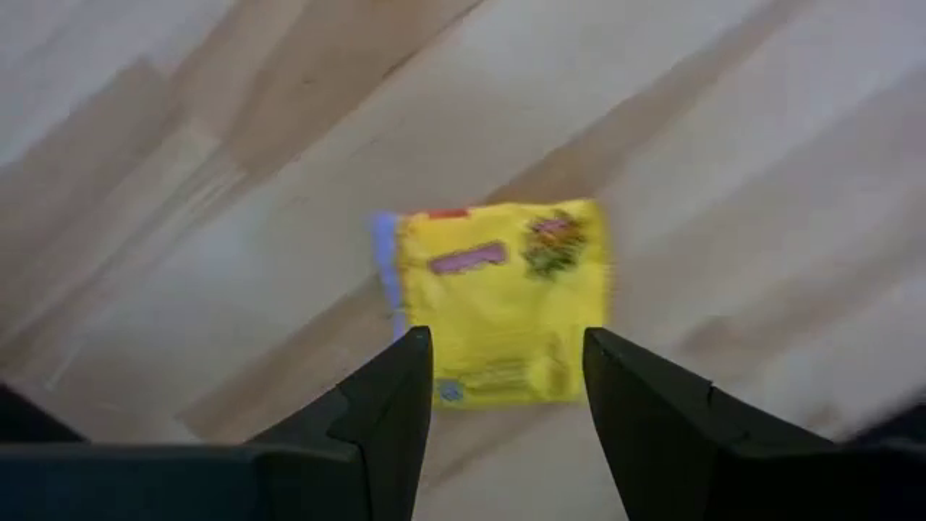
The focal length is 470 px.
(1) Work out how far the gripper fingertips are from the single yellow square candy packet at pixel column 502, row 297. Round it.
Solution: about 5 centimetres
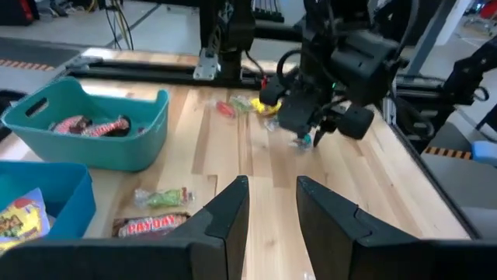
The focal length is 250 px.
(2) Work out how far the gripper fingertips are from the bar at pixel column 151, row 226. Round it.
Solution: about 24 centimetres
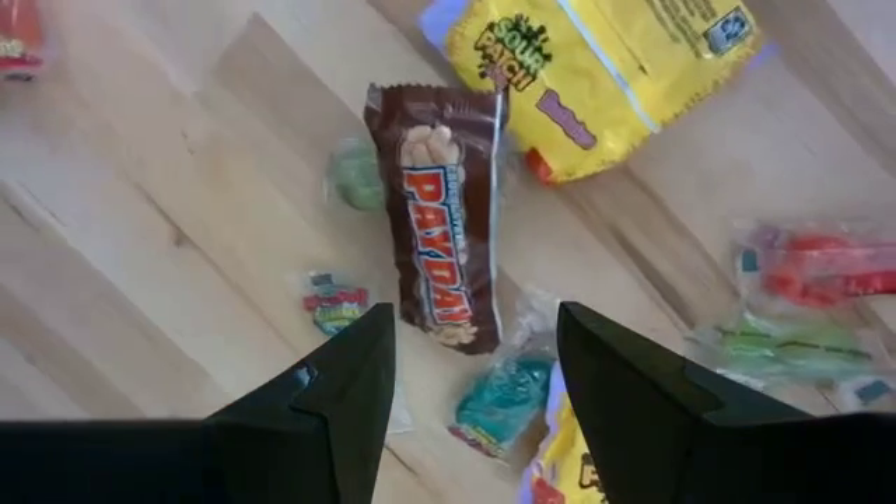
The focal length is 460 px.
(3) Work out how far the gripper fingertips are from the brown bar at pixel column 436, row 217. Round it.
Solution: about 4 centimetres
